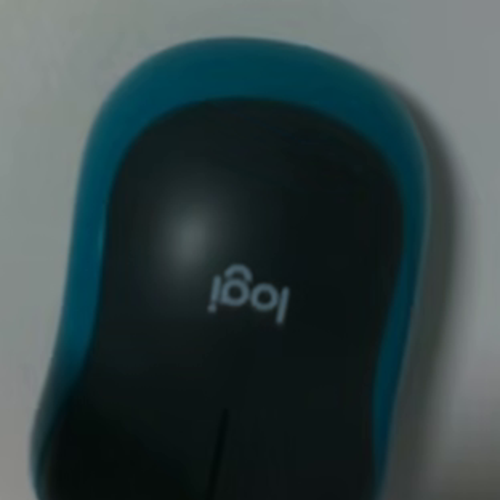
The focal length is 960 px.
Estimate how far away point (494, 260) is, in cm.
16.9
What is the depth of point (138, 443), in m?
0.14
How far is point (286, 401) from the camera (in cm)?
13.5
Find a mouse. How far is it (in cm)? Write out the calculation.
Location: (213, 422)
Edge pixels: (66, 279), (407, 340)
Size in pixels = √((407 − 66)² + (340 − 279)²) = 346 px
Real size ≈ 5.1 cm
Depth = focal length × real size ÷ size in pixels = 960 × 5.1 ÷ 346 = 14.2 cm
